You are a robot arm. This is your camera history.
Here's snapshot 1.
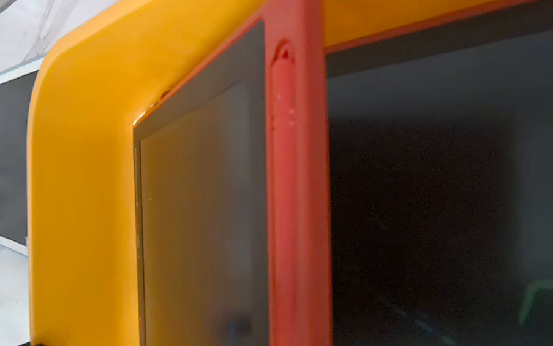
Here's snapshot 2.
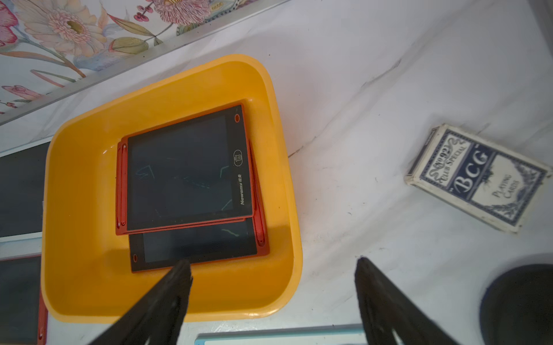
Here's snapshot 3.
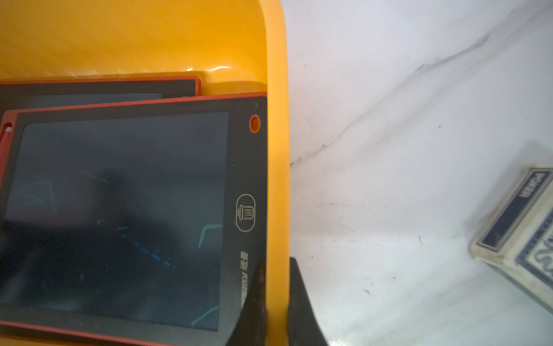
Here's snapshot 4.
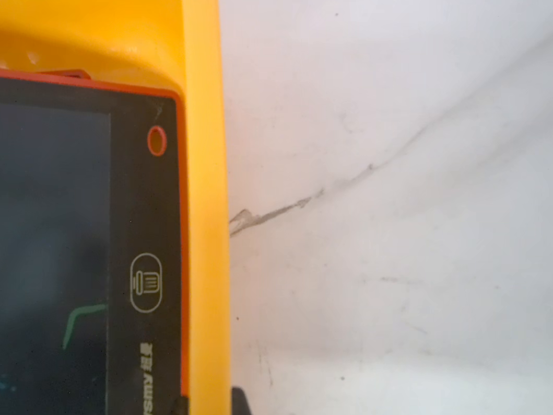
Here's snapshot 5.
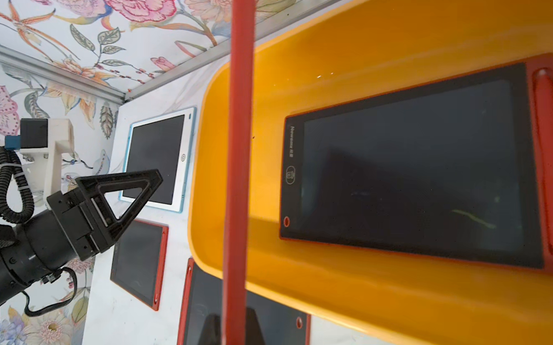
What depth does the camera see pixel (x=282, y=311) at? That's 330 millimeters.
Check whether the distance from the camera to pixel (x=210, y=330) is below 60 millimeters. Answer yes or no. no
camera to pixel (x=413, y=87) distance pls 285 millimeters from the camera.
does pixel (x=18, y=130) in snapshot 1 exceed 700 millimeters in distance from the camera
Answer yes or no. no
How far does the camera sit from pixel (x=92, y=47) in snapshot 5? Approximately 540 millimeters.
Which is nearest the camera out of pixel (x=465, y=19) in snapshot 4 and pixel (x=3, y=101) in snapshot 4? pixel (x=3, y=101) in snapshot 4
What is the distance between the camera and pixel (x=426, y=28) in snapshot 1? Looks like 148 millimeters.
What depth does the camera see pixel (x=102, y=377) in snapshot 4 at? I'd say 103 millimeters.
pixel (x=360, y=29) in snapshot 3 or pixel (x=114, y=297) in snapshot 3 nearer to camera Pixel (x=114, y=297) in snapshot 3 is closest.
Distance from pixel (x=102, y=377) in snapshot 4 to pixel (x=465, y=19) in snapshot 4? Roughly 174 millimeters in a straight line.
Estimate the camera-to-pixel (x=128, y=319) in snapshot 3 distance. It's about 115 millimeters away.
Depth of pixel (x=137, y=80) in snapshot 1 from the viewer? About 228 millimeters from the camera.
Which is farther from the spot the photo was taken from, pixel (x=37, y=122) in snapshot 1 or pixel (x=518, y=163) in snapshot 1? It would be pixel (x=37, y=122) in snapshot 1.
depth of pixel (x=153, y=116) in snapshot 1 205 millimeters, roughly.
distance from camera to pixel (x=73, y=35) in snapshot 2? It's 328 millimeters away.
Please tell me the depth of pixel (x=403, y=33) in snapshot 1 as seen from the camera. It's about 153 millimeters away.
